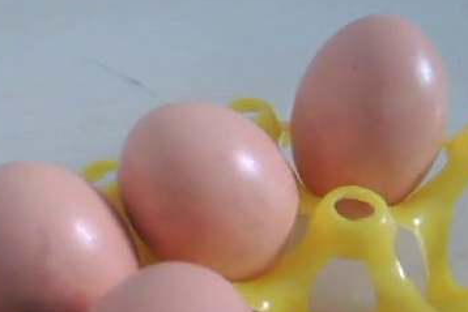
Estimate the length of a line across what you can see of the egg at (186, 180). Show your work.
Actual size ≈ 4.7 cm
Opposite edges: (120, 160), (297, 214)
Size in the image = √((297 - 120)² + (214 - 160)²) = 185 px
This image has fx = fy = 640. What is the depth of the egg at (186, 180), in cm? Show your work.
Distance from the camera = focal length · actual size / size in the image = 640 · 4.7 / 185 = 16.3 cm
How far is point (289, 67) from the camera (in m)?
0.277
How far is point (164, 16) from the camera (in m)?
0.309
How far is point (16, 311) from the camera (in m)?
0.141
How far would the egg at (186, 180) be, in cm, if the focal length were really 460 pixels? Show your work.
Distance from the camera = focal length · actual size / size in the image = 460 · 4.7 / 185 = 11.7 cm
